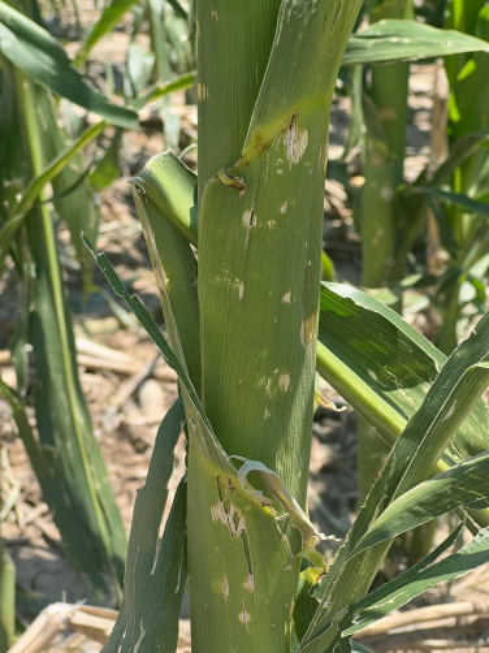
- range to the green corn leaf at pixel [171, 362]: 27.8 cm
